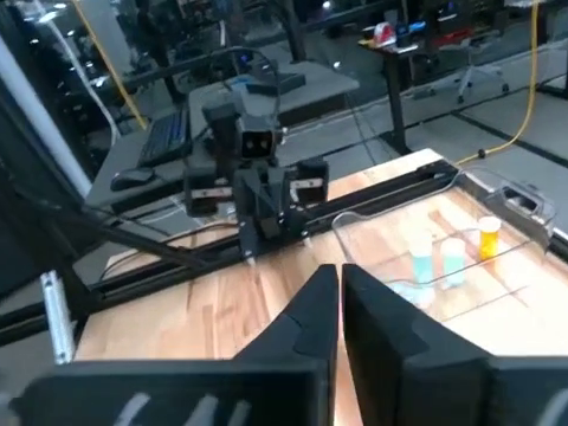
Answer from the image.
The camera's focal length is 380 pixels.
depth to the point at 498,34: 221.6 cm
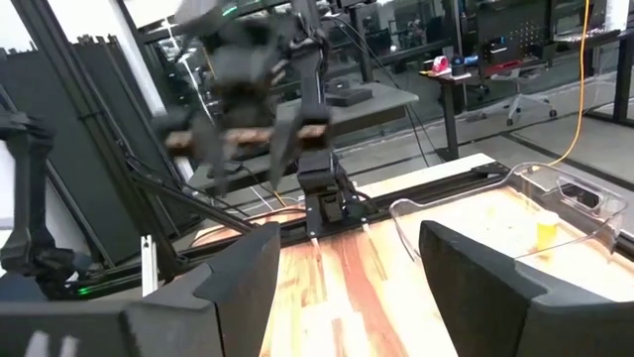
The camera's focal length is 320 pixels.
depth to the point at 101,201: 258.8 cm
